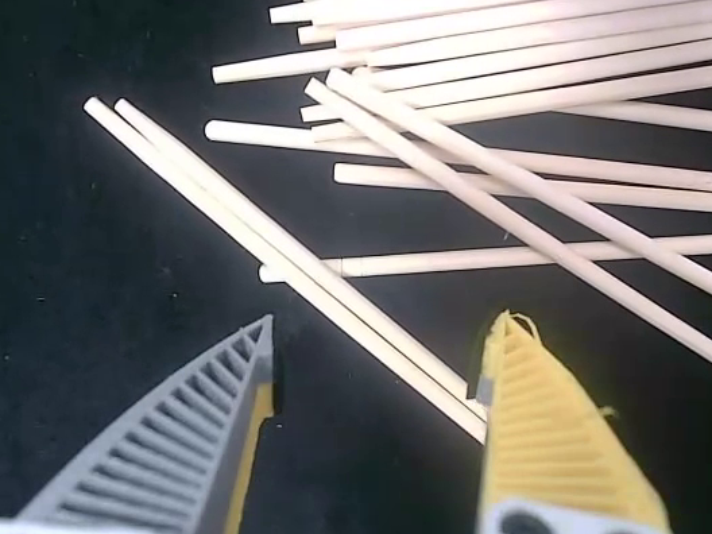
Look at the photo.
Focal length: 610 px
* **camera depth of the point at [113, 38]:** 17.5 centimeters
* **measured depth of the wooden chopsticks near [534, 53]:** 17.4 centimeters
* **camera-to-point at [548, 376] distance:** 11.4 centimeters
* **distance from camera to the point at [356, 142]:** 17.9 centimeters
